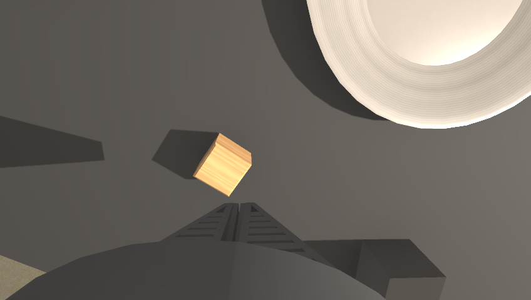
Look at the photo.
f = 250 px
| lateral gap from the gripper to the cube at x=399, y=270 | Right 5 in. |
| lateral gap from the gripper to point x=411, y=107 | Right 5 in. |
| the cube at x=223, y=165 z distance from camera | 6 in. |
